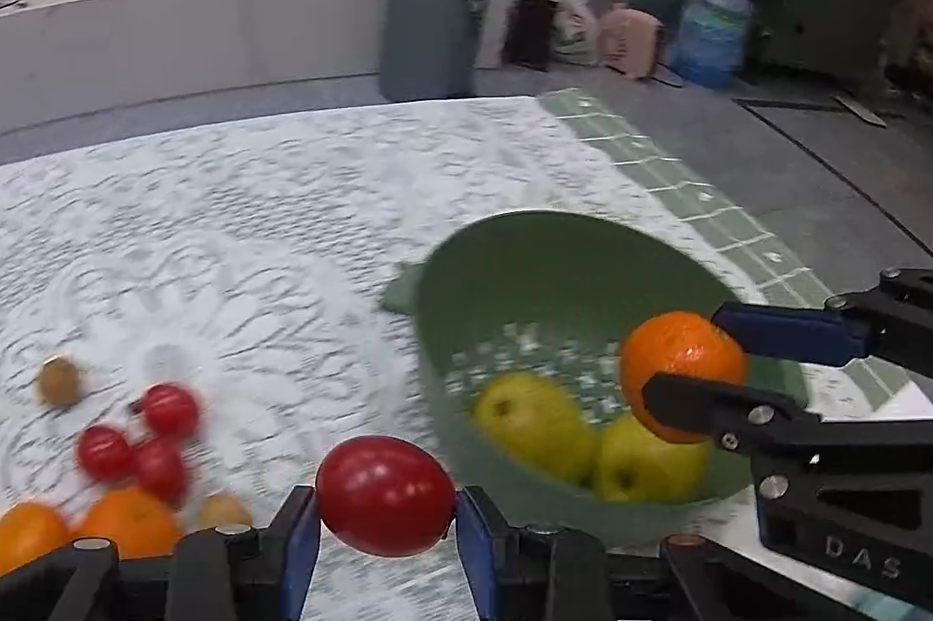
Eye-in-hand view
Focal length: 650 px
[request] Depth to the grey bin, please.
A: 1.383 m B: 0.944 m
[reply] A
[request] Width across the red tomato at (384,496), please.
A: 0.031 m B: 0.059 m
[reply] A
[request] how far apart the grey bin at (437,1) and the red tomato at (384,496)
A: 1.513 m B: 0.746 m
[reply] A
[request] Compute the depth of the red tomato at (384,496) in camera coordinates.
A: 0.426 m B: 0.140 m C: 0.244 m
[reply] B
